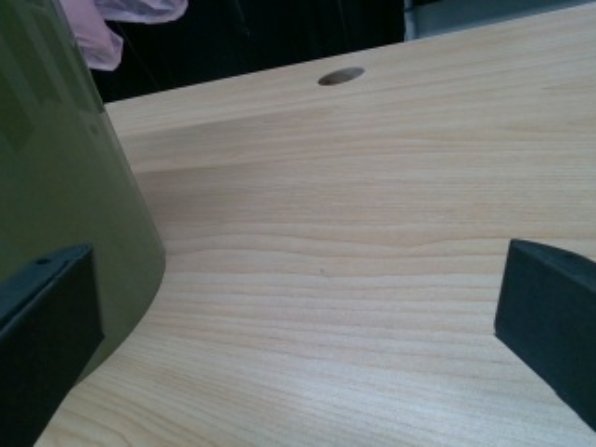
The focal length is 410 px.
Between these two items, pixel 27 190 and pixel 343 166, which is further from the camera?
pixel 343 166

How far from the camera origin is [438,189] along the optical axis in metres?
0.225

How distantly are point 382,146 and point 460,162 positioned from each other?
0.057 metres

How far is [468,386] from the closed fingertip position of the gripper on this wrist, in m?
0.075

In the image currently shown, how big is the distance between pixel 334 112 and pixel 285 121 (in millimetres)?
44

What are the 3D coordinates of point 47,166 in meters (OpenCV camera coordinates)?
(-0.095, -0.022, 0.145)

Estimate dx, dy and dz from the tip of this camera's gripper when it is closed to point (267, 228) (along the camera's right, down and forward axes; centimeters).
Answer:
(-1.7, -0.4, 12.3)

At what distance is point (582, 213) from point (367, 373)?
0.392ft

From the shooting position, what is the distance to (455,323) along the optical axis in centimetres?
15.5

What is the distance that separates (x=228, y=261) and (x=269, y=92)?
292mm

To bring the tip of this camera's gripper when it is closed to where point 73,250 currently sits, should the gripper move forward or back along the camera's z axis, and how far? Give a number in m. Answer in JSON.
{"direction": "back", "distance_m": 0.033}

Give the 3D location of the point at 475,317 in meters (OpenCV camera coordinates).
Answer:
(0.065, 0.035, 0.155)

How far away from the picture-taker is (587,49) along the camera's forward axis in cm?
32.0

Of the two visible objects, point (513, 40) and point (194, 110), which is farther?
point (194, 110)

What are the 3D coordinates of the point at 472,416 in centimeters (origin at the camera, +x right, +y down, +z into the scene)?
(5.2, 5.8, 12.7)

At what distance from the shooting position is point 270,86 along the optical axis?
474 mm

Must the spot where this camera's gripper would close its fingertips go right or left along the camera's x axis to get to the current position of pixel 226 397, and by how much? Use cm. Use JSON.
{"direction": "left", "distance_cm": 2.6}

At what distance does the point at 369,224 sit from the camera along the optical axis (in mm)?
215

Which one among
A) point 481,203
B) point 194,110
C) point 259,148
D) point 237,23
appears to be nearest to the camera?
point 481,203

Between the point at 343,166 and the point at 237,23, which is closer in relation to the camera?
the point at 343,166

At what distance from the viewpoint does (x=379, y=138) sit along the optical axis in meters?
0.291

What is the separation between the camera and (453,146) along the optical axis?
10.12 inches

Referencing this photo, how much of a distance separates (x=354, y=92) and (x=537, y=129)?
173 mm

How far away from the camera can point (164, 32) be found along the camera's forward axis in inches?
60.31

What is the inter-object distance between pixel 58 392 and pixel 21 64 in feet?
0.398

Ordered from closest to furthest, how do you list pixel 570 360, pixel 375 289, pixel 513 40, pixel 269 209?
pixel 570 360
pixel 375 289
pixel 269 209
pixel 513 40

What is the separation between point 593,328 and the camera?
0.241 feet
